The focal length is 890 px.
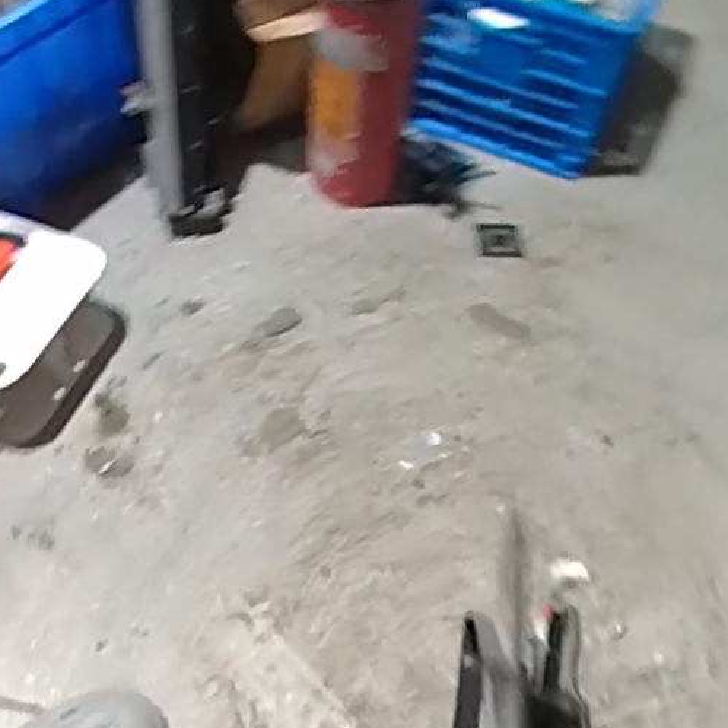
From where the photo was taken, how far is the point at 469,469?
105.4 centimetres

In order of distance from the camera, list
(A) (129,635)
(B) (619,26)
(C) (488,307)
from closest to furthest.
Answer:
(A) (129,635)
(C) (488,307)
(B) (619,26)

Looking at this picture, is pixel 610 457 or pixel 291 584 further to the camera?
pixel 610 457

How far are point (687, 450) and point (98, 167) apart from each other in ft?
2.941

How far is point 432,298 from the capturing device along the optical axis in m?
1.229

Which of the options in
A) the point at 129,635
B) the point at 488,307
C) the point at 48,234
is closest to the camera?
the point at 129,635

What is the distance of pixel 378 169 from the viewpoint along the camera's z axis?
1.326 m

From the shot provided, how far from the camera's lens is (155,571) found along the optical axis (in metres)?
0.939

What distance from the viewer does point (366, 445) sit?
1.065m

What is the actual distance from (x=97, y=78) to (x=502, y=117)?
2.010ft

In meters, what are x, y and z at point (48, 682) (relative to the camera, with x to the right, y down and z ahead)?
(-0.301, 0.304, 0.845)

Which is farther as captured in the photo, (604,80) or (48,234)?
(604,80)

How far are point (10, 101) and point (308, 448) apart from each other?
0.598 meters

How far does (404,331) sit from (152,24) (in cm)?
53.2

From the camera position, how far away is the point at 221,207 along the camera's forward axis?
50.33 inches

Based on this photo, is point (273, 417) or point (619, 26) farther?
point (619, 26)

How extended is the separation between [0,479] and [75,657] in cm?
23.6

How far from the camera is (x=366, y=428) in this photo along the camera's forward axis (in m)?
1.077

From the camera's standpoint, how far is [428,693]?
88.4 cm

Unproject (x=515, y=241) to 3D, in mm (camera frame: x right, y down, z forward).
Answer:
(222, -179, 1302)

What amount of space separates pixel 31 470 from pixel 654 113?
45.33 inches

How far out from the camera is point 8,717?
830 mm

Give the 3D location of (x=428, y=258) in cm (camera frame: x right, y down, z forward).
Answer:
(9.2, -15.1, 127.9)
